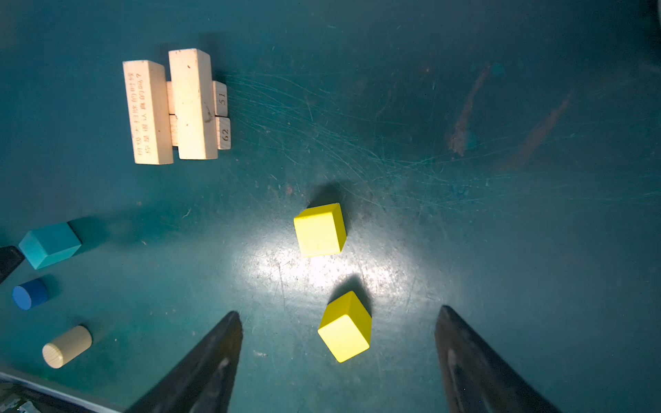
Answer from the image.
> Suppose the teal cube located at 56,244 is pushed on its left side, camera view. Does it slide toward the yellow cube located at 345,329?
[a] no
[b] yes
b
> If the arm picks up the tan cylinder located at 72,343 and sets it down on the yellow cube located at 345,329, is its sideways motion in the image leftward?
[a] yes
[b] no
b
> A helper must lay a rope straight from the camera to one object. Which requires the longest rope, the tan cylinder located at 72,343 or the yellow cube located at 345,329?
[a] the yellow cube
[b] the tan cylinder
b
> Compared with the right side of the image, does the left side show more or less of the tan cylinder located at 72,343?
[a] more
[b] less
a
> A helper must lay a rope straight from the camera to one object. Which requires the shortest rope, the tan cylinder located at 72,343 or the yellow cube located at 345,329?
[a] the tan cylinder
[b] the yellow cube
b
> Suppose the teal cube located at 56,244 gets nudged to the right in the picture; would it end up more centred?
[a] yes
[b] no
a
